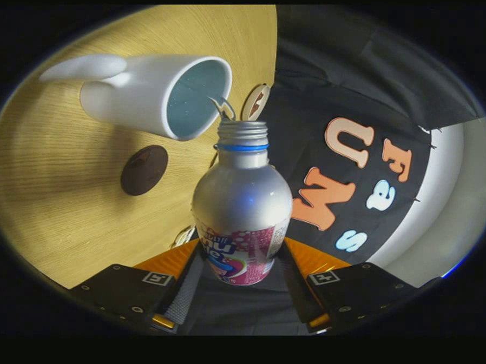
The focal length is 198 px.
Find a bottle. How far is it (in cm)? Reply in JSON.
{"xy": [241, 207], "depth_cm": 9.5}
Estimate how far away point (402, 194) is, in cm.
69.6
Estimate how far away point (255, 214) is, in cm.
9.6
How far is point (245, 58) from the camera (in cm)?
37.3
